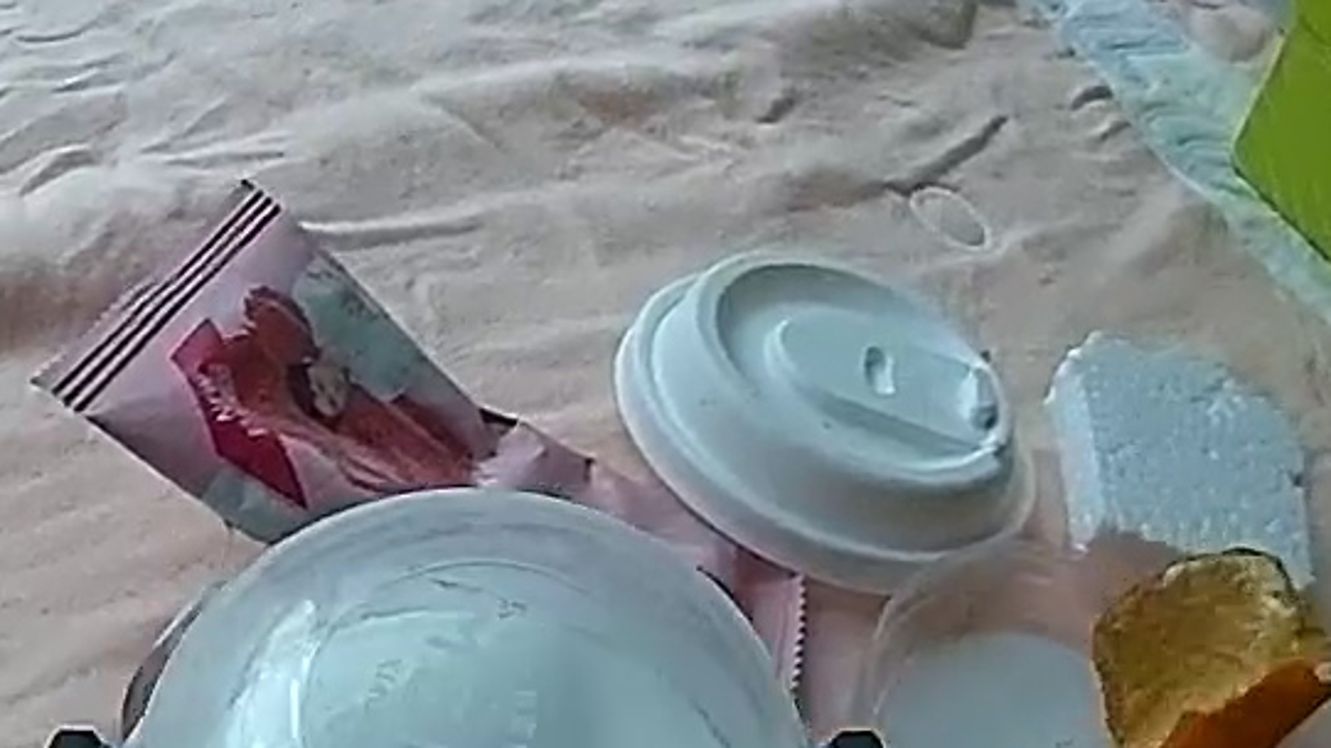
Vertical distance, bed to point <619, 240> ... 0 cm
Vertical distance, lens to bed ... 21 cm
